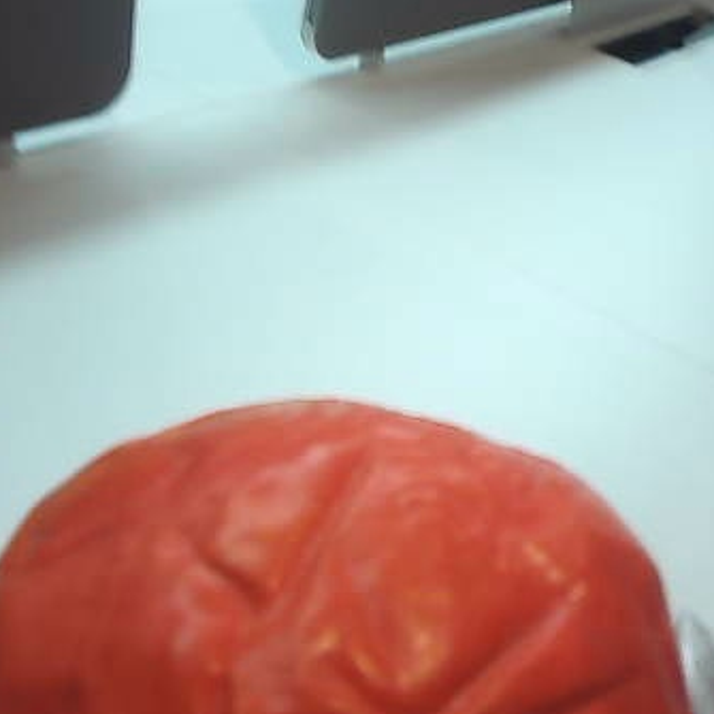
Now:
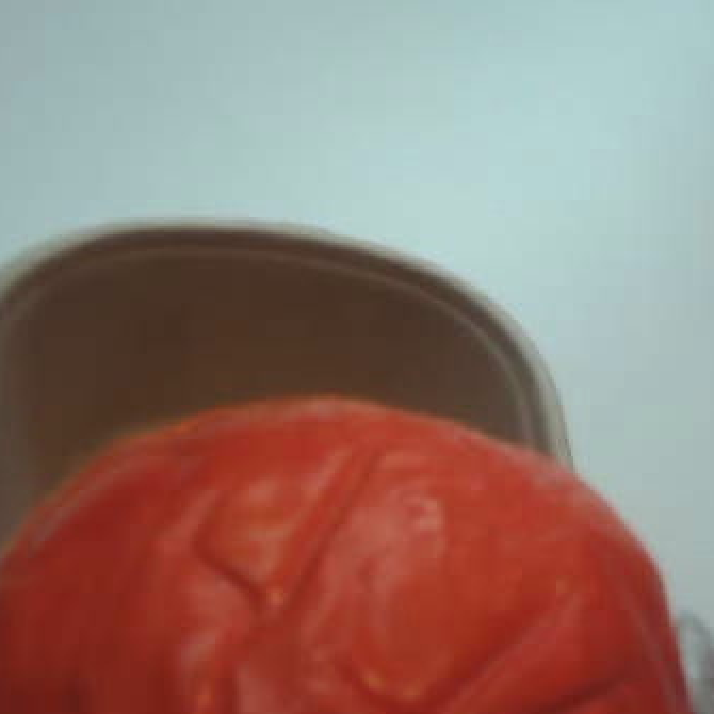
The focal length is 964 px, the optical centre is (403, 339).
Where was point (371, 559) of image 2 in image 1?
moved
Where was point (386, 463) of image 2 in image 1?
moved
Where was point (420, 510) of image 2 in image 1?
moved
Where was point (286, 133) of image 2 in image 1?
hidden
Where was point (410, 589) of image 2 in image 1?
moved
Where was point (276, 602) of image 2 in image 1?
moved
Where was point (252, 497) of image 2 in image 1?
moved
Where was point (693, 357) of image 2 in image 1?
hidden
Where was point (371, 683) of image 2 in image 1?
moved
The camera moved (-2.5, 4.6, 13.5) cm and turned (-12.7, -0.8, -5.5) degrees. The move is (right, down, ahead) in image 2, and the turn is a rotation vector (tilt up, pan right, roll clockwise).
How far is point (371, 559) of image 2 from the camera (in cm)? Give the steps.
In image 1: it moved, so can't triangulate
Depth ≈ 7.8 cm
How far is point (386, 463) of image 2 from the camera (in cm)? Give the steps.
In image 1: it moved, so can't triangulate
Depth ≈ 8.5 cm
